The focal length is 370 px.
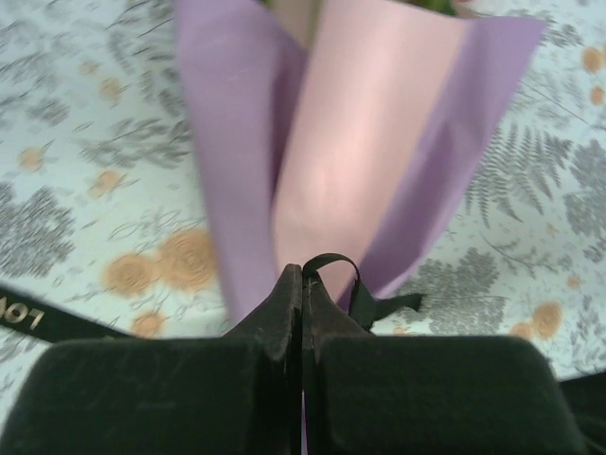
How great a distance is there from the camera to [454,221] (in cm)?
34.6

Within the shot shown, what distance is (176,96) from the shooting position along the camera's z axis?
0.268 meters

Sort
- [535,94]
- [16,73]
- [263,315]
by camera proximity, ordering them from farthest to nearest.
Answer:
[535,94]
[16,73]
[263,315]

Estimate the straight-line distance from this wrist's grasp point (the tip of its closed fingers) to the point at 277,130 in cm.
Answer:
13.2

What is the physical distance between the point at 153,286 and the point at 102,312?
0.122ft

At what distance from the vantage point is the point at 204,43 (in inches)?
9.37

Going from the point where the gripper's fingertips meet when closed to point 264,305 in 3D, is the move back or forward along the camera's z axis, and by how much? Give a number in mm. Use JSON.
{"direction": "back", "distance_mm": 48}

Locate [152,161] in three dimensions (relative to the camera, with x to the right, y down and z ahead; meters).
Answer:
(-0.105, -0.048, 0.264)

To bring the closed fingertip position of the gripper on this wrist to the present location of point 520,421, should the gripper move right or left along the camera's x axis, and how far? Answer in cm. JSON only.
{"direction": "right", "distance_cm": 1.6}

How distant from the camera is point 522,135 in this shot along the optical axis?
371mm

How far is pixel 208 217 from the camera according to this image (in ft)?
0.873

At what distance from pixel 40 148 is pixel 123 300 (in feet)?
0.376

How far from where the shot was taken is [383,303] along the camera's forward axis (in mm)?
317

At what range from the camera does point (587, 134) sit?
15.77 inches

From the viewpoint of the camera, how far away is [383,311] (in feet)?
1.048

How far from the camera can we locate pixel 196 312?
275 millimetres

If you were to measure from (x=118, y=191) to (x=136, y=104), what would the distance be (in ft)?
0.206

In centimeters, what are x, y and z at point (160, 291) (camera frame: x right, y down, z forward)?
(-10.0, 4.6, 26.7)

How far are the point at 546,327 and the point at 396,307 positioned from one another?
0.618ft

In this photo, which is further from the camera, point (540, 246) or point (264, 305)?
point (540, 246)

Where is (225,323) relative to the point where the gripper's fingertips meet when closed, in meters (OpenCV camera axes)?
(-0.057, 0.054, 0.132)

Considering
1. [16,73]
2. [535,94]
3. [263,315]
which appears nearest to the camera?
[263,315]

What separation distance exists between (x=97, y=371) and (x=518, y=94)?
43.6 cm

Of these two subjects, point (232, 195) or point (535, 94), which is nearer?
point (232, 195)

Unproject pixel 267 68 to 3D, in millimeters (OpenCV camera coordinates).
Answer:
(-21, -105, 244)

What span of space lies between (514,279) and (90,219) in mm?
383

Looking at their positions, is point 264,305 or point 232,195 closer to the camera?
point 264,305
